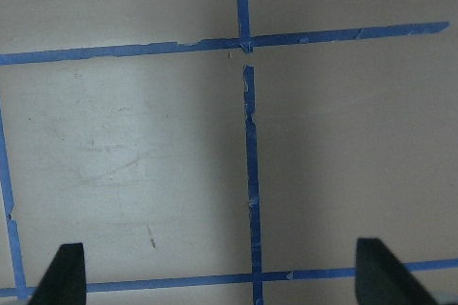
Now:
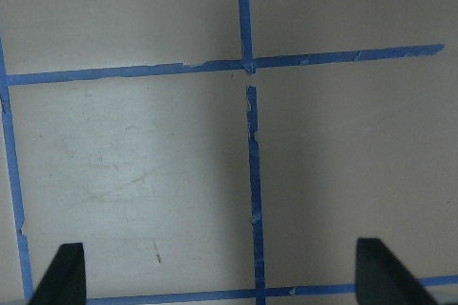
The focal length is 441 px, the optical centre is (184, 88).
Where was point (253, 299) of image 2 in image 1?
[249, 284]
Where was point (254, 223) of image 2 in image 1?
[251, 207]
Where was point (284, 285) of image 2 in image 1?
[282, 269]
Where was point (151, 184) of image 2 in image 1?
[144, 167]
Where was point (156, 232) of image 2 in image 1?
[151, 216]
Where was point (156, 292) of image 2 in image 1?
[150, 277]
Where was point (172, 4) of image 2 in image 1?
out of view
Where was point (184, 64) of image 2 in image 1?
[178, 43]
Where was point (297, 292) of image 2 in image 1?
[294, 276]
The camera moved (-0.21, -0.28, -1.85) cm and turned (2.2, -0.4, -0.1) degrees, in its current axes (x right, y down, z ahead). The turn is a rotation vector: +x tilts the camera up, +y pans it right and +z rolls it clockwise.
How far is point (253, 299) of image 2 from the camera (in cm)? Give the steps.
In image 1: (249, 284)
Lens distortion: small
Without the rotation = (249, 284) rotated by (-2.2, 0.4, 0.1) degrees = (253, 305)
Shift in y = 305 - 299 = 6 px, too small to triangulate
Depth ~ 47.8 cm
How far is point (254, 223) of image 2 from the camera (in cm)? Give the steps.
In image 1: (251, 207)
Lens distortion: small
Without the rotation = (251, 207) rotated by (-2.2, 0.4, 0.1) degrees = (255, 226)
Shift in y = 226 - 223 = 3 px, too small to triangulate
Depth ~ 46.9 cm
